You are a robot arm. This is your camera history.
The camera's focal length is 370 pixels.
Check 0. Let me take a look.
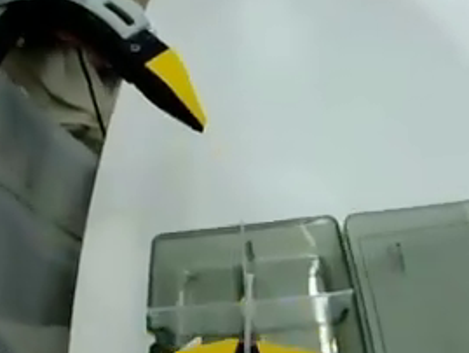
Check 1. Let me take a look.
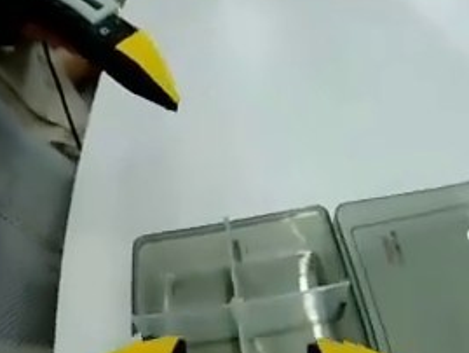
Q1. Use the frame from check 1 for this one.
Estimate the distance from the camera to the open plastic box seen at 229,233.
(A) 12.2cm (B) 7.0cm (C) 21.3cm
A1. C

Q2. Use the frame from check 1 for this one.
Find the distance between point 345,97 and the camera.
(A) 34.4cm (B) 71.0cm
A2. A

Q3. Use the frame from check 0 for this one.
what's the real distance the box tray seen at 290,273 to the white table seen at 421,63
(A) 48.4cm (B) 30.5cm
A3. B

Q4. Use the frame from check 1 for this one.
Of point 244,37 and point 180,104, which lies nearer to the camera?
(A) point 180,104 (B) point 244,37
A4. A

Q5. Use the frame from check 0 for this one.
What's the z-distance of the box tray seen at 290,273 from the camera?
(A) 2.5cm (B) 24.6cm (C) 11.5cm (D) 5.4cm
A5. B

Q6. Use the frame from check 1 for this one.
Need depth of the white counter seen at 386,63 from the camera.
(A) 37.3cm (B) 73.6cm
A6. A

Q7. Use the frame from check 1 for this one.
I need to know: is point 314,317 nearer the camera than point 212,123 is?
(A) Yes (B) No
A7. A

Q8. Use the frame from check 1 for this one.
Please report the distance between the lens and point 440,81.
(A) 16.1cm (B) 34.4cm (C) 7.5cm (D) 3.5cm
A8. B

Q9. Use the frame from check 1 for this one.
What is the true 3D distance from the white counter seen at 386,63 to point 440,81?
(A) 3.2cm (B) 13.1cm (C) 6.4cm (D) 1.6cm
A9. C

